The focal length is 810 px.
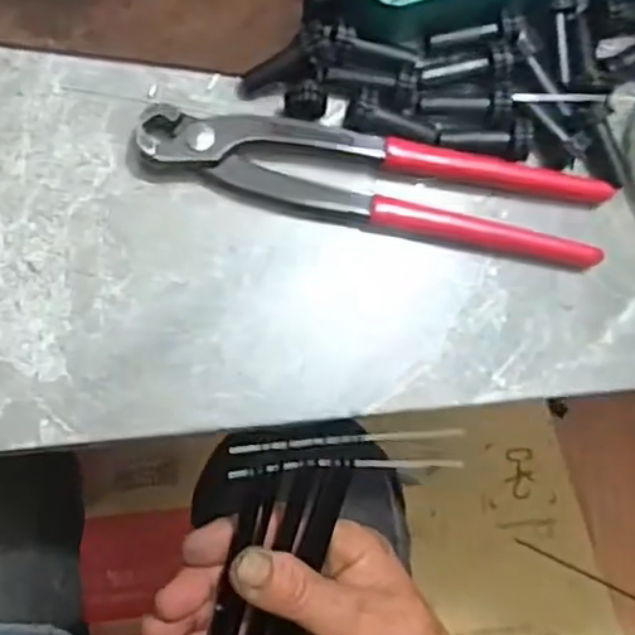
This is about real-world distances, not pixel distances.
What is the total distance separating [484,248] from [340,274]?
0.064m

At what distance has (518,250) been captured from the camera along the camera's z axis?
0.369 meters

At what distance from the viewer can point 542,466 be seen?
3.913ft

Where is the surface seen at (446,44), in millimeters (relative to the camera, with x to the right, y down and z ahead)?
(53, -116, 371)

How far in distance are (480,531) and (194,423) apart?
940mm

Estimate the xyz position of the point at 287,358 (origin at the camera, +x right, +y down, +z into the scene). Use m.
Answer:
(-0.014, 0.018, 0.342)

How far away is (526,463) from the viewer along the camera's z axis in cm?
119.2

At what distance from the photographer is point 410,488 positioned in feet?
3.774

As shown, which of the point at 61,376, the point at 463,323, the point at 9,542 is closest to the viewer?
the point at 61,376

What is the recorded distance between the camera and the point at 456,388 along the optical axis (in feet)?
1.153

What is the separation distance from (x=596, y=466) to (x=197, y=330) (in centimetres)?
105.8

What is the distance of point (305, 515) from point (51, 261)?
0.149m

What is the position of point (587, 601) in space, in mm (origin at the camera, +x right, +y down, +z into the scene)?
(380, 408, 1169)

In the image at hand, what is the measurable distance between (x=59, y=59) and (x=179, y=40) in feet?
0.175

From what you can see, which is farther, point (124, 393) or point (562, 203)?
point (562, 203)

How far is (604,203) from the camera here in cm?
37.8

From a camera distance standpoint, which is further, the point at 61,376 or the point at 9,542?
the point at 9,542

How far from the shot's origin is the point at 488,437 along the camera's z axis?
116.9cm

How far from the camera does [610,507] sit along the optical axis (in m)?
1.266

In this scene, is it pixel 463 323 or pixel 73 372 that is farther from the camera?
pixel 463 323

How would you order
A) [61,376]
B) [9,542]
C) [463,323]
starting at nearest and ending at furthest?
[61,376] → [463,323] → [9,542]

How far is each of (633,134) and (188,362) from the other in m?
0.217

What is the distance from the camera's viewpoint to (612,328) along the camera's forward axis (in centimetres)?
37.0
